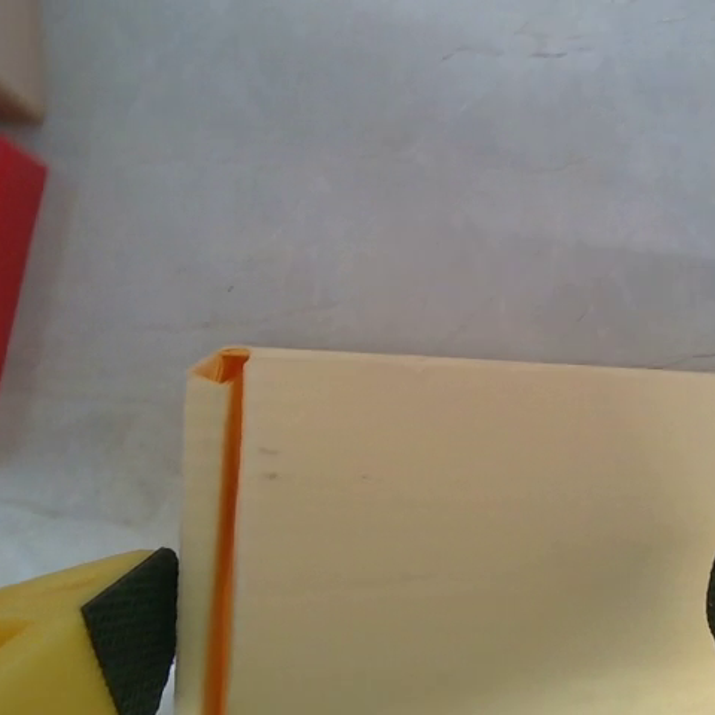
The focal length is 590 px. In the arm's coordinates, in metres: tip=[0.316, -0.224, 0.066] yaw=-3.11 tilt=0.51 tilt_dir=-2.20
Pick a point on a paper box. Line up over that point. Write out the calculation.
Paper box: pixel (423, 535)
Spot straight below the gripper: (444, 580)
Gap right in the picture ≈ -0.004 m
Gap up in the picture ≈ 0.009 m
Picture right, in the arm's axes = (cos(yaw), sin(yaw)) = (cos(-3.11), sin(-3.11)) = (-1.000, -0.032)
Picture up, in the arm's axes = (-sin(yaw), cos(yaw)) = (0.032, -1.000)
Move = gap right × picture right + gap up × picture up = -0.004 × (-1.000, -0.032) + 0.009 × (0.032, -1.000) = (0.004, -0.009) m
Goal = tip + move = (0.316, -0.224) + (0.004, -0.009) = (0.320, -0.233) m
Length of the move = √(0.004² + (-0.009)²) = 0.010 m
Lined up before moving (within 0.02 m)? 0.010 < 0.02, so yes
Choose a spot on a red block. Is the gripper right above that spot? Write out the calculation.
Red block: pixel (6, 175)
Spot straight below the gripper: (444, 580)
Gap right in the picture ≈ -0.067 m
Gap up in the picture ≈ 0.067 m
Picture right, in the arm's axes = (cos(yaw), sin(yaw)) = (cos(-3.11), sin(-3.11)) = (-1.000, -0.032)
Picture up, in the arm's axes = (-sin(yaw), cos(yaw)) = (0.032, -1.000)
Move = gap right × picture right + gap up × picture up = -0.067 × (-1.000, -0.032) + 0.067 × (0.032, -1.000) = (0.069, -0.065) m
Goal = tip + move = (0.316, -0.224) + (0.069, -0.065) = (0.385, -0.289) m
Length of the move = √(0.069² + (-0.065)²) = 0.095 m
Lined up (within 0.02 m)? 0.095 ≥ 0.02, so no
